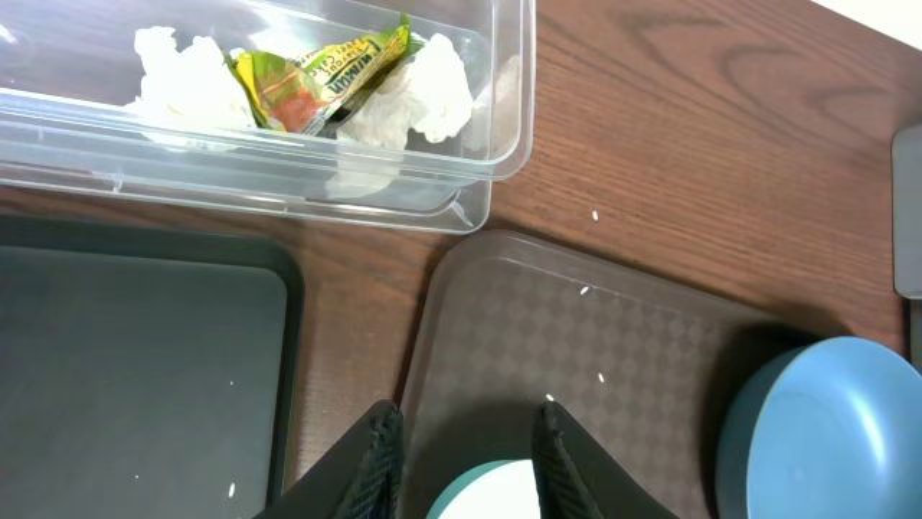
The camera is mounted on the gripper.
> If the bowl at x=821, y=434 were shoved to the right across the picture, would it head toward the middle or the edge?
the edge
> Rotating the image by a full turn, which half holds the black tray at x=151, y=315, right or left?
left
